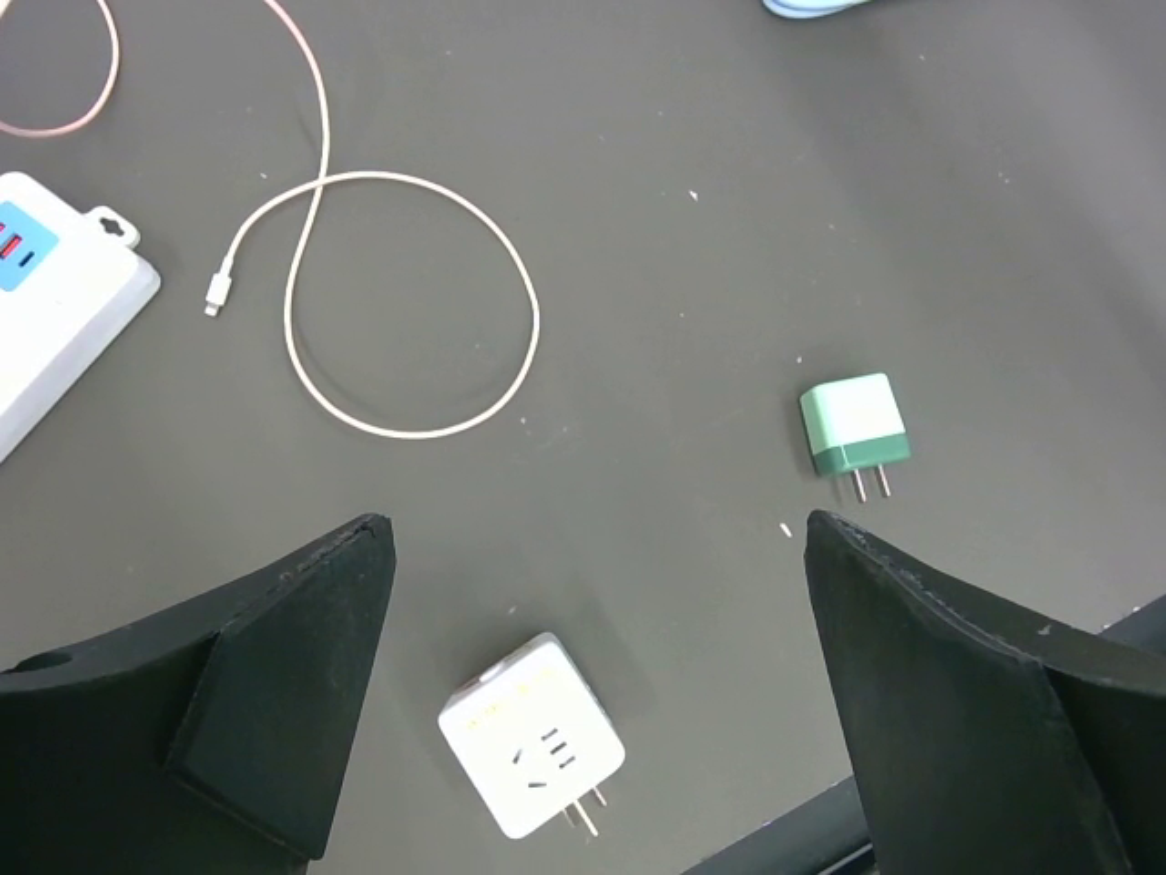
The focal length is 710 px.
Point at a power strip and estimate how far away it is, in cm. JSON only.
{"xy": [75, 283], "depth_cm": 32.6}
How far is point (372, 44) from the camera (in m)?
0.390
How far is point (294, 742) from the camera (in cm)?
10.2
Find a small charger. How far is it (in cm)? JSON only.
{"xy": [529, 730], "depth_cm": 28.0}
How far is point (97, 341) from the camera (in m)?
0.339
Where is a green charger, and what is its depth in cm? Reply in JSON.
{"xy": [857, 429], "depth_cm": 34.5}
